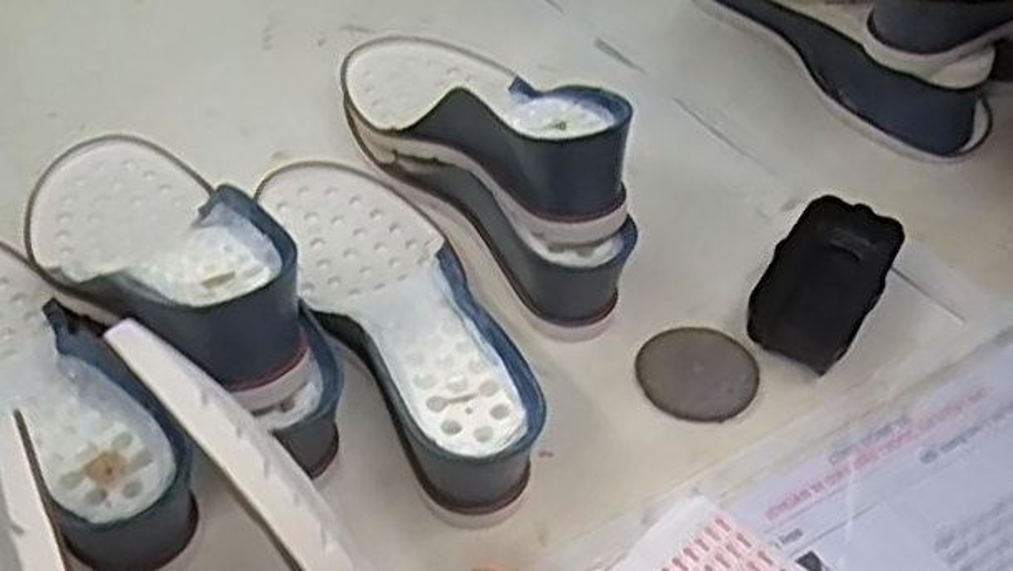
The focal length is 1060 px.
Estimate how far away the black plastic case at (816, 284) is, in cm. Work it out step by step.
Edge pixels: (863, 203), (782, 356)
Actual size ≈ 8.9 cm
Apparent size = √((863 - 782)² + (356 - 203)²) = 173 px
Distance from the camera = focal length × actual size / apparent size = 1060 × 8.9 / 173 = 54.5 cm
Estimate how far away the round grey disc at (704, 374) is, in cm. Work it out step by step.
Edge pixels: (635, 374), (759, 374)
Actual size ≈ 6.0 cm
Apparent size = 759 - 635 = 124 px
Distance from the camera = focal length × actual size / apparent size = 1060 × 6.0 / 124 = 51.3 cm
